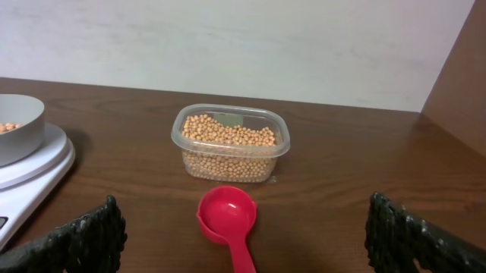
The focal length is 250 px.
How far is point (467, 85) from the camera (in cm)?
55.6
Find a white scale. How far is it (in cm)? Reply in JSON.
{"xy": [31, 175], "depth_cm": 28.2}
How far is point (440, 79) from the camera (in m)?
0.629
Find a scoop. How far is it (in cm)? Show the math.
Position in the image: (226, 209)
Opposite edges: (201, 228), (250, 229)
Size in pixels = √((250 - 201)² + (229 - 228)²) = 49 px
Real size ≈ 5.1 cm
Distance = focal length · real size / size in pixels = 250 · 5.1 / 49 = 26.0 cm
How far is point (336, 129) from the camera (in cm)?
52.6
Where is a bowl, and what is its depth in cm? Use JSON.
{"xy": [20, 107], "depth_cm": 32.5}
